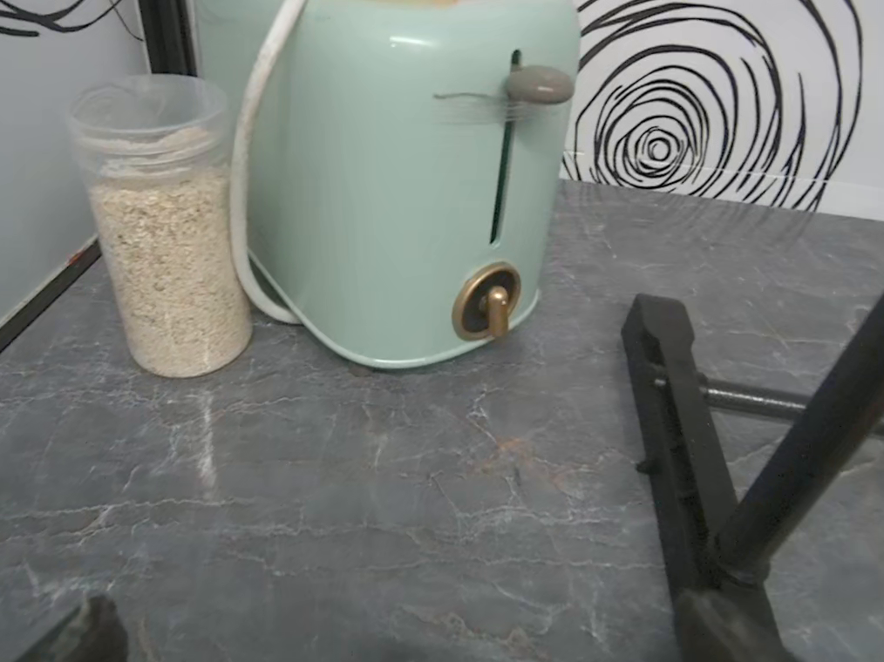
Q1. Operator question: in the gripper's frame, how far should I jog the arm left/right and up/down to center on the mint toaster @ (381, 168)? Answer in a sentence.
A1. The in-plane displacement from the gripper axis to the mint toaster @ (381, 168) amounts to 0.6 cm to the left and 2.6 cm up.

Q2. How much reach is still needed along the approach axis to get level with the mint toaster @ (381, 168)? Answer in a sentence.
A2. The fingertips would come level with the mint toaster @ (381, 168) after a forward move of 15.9 cm.

